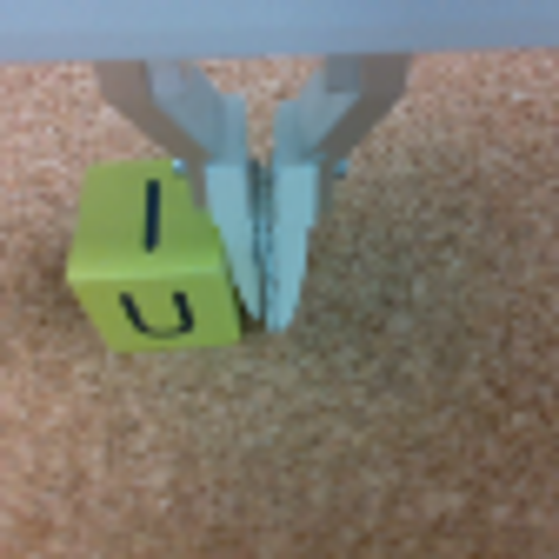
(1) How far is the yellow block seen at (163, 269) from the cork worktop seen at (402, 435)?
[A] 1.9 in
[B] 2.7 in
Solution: B
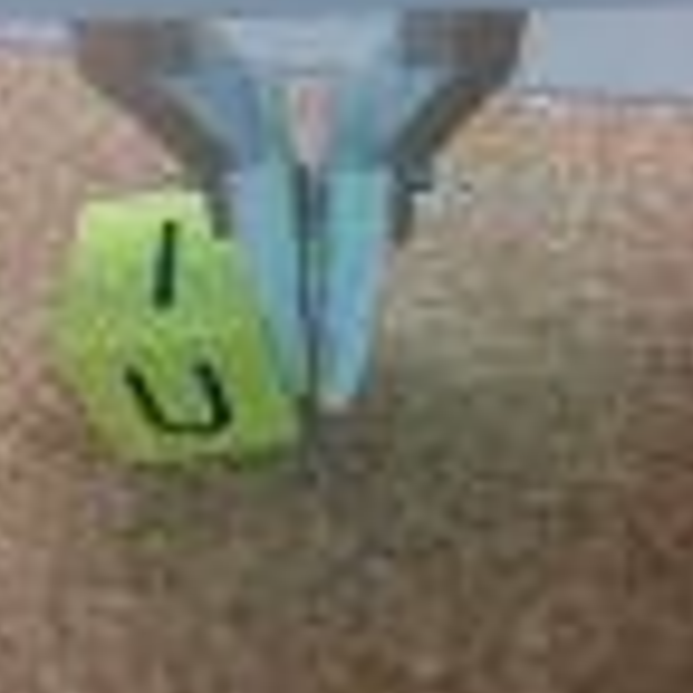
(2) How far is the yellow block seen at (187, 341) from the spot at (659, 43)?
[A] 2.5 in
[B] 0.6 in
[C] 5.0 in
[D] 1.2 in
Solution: C
